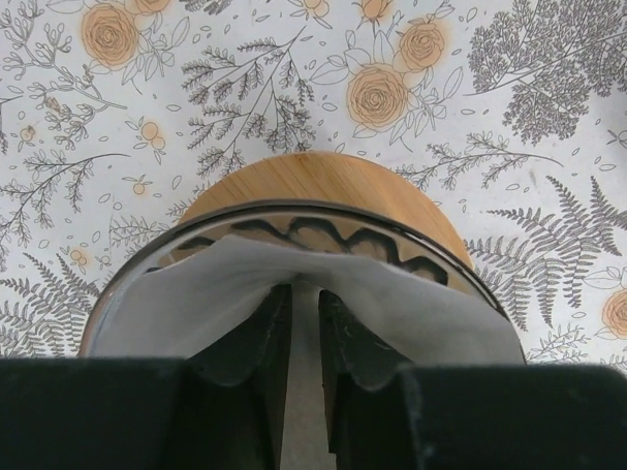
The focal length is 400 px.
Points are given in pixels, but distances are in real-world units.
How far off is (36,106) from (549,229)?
37.0 centimetres

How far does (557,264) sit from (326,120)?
0.190 meters

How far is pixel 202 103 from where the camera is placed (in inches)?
10.80

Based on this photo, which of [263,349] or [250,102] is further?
[250,102]

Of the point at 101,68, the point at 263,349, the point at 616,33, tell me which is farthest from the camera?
the point at 101,68

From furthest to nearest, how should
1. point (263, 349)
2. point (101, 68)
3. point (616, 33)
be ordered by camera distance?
point (101, 68)
point (616, 33)
point (263, 349)

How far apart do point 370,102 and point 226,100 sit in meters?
0.096

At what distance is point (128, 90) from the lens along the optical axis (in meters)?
0.276

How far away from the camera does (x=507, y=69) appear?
25.4cm

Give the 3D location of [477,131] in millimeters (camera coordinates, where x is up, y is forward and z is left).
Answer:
(68, 265, -107)

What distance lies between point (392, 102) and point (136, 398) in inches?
10.32

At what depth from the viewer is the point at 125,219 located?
30.0 cm

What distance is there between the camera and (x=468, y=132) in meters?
0.266

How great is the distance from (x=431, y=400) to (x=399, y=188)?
4.28 inches

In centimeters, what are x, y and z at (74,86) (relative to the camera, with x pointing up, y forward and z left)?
(10.4, 27.8, 16.6)

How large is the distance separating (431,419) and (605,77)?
301mm

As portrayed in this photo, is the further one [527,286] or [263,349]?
[527,286]

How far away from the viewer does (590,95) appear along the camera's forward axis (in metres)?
0.254

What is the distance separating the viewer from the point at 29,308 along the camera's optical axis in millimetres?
326

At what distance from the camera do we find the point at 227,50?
264mm

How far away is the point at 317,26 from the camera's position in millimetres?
257

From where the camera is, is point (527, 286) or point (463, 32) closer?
point (463, 32)

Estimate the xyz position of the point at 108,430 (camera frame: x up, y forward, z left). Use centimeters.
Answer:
(-1.5, 3.0, 1.5)
